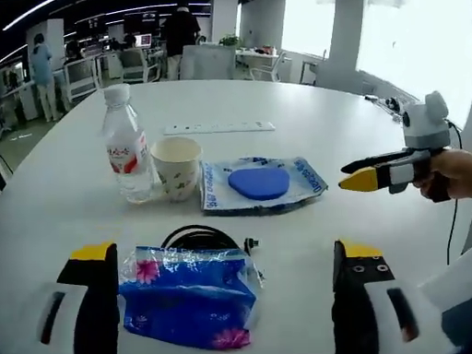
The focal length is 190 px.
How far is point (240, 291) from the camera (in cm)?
14.4
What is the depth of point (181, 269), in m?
0.177
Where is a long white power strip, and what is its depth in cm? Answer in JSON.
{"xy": [247, 126], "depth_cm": 52.3}
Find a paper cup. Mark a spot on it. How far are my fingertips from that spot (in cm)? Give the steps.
Where the fingertips would meet: at (221, 234), depth ≈ 12.4 cm
Paper cup: at (175, 154), depth ≈ 28.4 cm
Ahead = object depth - fingertip depth = 28.4 - 12.4 = 16.0 cm
Right of the fingertips ≈ -7.2 cm
Down from the fingertips ≈ -5.8 cm
Distance = √(ahead² + right² + down²) = √(16.0² + (-7.2)² + (-5.8)²) = 18.5 cm
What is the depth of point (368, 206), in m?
0.293
